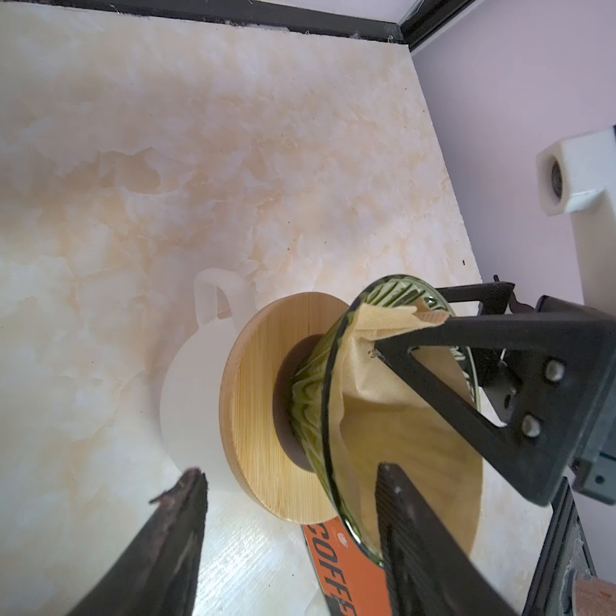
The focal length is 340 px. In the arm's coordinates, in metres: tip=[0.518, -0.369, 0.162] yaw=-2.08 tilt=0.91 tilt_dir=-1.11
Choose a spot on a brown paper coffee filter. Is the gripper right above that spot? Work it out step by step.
Brown paper coffee filter: pixel (384, 426)
Going straight down, the gripper lands at: (145, 435)
Error right in the image ≈ 0.075 m
Error up in the image ≈ 0.009 m
Image right, in the arm's axes = (cos(yaw), sin(yaw)) = (cos(-2.08), sin(-2.08)) = (-0.487, -0.873)
Image up, in the arm's axes = (-sin(yaw), cos(yaw)) = (0.873, -0.487)
Move = error right × image right + error up × image up = 0.075 × (-0.487, -0.873) + 0.009 × (0.873, -0.487) = (-0.029, -0.070) m
New position = tip + move = (0.518, -0.369) + (-0.029, -0.070) = (0.489, -0.439) m
Length of the move = √((-0.029)² + (-0.070)²) = 0.076 m
Lined up (within 0.02 m)? 0.076 ≥ 0.02, so no
